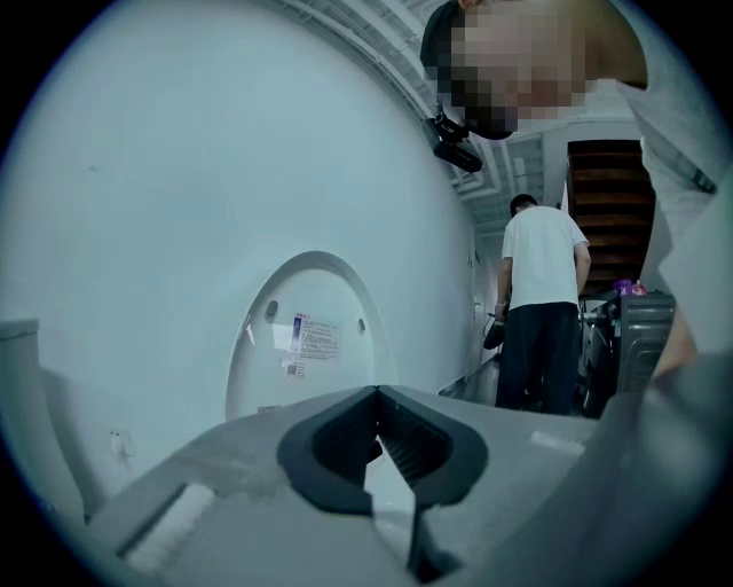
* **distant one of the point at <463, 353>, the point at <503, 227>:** the point at <503, 227>
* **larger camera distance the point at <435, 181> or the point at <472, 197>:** the point at <472, 197>
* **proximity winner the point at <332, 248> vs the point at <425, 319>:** the point at <332, 248>
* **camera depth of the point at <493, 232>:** 2.53 metres
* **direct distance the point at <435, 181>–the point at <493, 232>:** 1.99 metres
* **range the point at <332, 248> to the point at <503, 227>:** 3.11 metres
